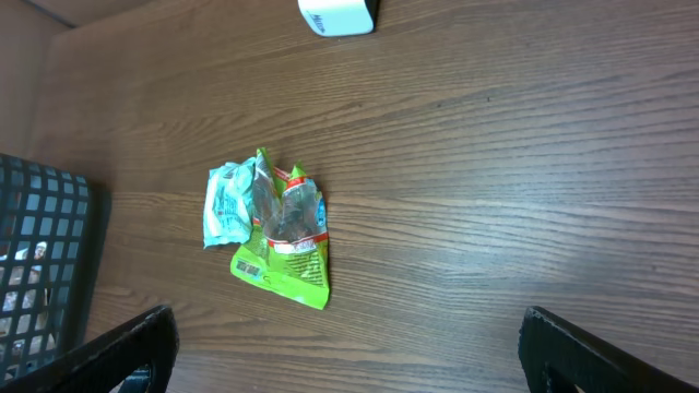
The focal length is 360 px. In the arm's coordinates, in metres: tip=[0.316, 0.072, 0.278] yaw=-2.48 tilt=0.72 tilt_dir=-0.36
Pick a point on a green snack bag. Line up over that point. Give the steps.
Green snack bag: at (280, 261)
Going straight down, the gripper lands at: (469, 274)
Gap right in the image ≈ -0.204 m
Gap up in the image ≈ 0.010 m
Image right, in the arm's axes = (cos(yaw), sin(yaw)) = (cos(-2.48), sin(-2.48)) = (-0.789, -0.614)
Image up, in the arm's axes = (-sin(yaw), cos(yaw)) = (0.614, -0.789)
Move = gap right × image right + gap up × image up = -0.204 × (-0.789, -0.614) + 0.010 × (0.614, -0.789) = (0.167, 0.117) m
Target = tip + move = (0.316, 0.072) + (0.167, 0.117) = (0.483, 0.189) m
Length of the move = √(0.167² + 0.117²) = 0.204 m
Already lined up (within 0.02 m)? 0.204 ≥ 0.02, so no
